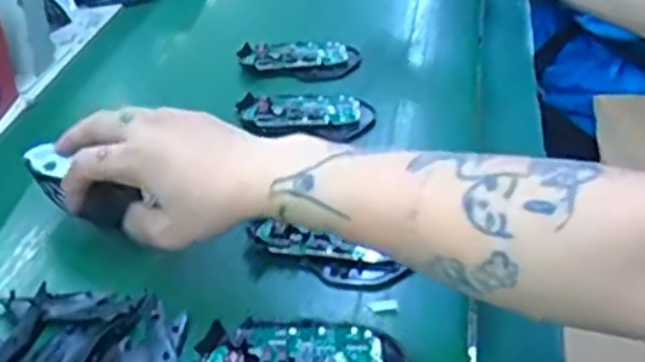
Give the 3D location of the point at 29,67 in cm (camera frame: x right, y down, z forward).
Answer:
(-27.4, -10.6, 74.7)

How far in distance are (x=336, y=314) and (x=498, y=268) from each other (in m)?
0.155

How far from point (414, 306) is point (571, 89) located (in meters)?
0.545

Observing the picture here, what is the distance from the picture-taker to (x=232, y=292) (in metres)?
0.562

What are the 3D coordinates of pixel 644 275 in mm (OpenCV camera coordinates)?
(146, 43, 378)

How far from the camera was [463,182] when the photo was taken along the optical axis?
16.87 inches

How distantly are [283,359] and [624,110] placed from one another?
0.527 metres

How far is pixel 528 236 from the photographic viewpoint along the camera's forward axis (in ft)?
1.315

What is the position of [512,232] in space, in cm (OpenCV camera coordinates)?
(9.3, 2.5, 40.5)

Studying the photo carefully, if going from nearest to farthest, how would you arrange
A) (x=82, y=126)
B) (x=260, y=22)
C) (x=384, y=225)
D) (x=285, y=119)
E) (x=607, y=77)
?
(x=384, y=225)
(x=82, y=126)
(x=285, y=119)
(x=607, y=77)
(x=260, y=22)

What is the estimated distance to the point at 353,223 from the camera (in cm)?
44.9

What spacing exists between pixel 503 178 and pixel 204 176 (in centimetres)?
17.1

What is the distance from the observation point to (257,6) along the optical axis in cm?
106.1

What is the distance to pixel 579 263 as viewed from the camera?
39.1cm

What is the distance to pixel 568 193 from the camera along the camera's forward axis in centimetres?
40.0

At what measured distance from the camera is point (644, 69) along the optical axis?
96.6 centimetres

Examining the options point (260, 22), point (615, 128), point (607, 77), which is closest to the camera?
point (615, 128)

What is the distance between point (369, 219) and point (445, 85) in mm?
449

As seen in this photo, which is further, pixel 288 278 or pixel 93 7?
pixel 93 7

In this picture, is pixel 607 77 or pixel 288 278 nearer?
pixel 288 278

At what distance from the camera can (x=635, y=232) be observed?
0.378m

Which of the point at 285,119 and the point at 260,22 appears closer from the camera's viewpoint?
the point at 285,119

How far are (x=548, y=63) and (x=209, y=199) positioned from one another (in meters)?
0.655
